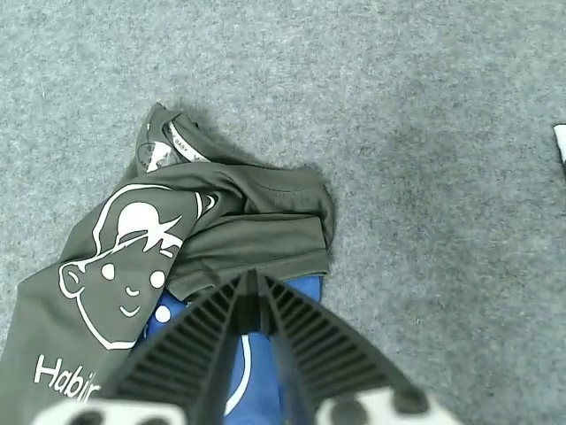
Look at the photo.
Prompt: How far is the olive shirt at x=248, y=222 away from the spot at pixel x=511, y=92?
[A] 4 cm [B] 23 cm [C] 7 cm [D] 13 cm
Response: B

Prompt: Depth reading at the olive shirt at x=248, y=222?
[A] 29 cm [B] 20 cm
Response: A

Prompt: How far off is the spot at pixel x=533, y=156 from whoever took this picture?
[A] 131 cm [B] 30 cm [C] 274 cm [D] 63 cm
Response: B

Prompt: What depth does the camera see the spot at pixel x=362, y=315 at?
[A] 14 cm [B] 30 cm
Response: B

